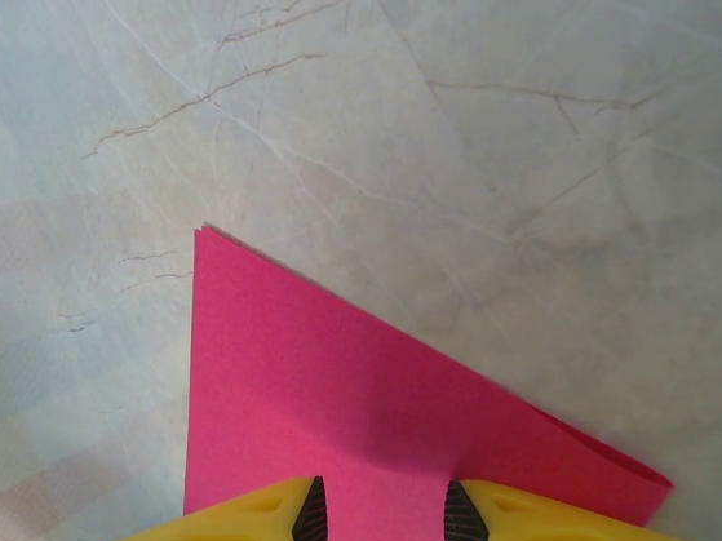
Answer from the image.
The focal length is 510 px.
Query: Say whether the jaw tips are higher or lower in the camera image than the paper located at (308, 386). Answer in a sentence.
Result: The jaw tips are lower in the camera image.
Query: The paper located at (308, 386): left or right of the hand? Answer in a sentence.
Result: Aligning the TCP with the paper located at (308, 386) requires a shift to the left.
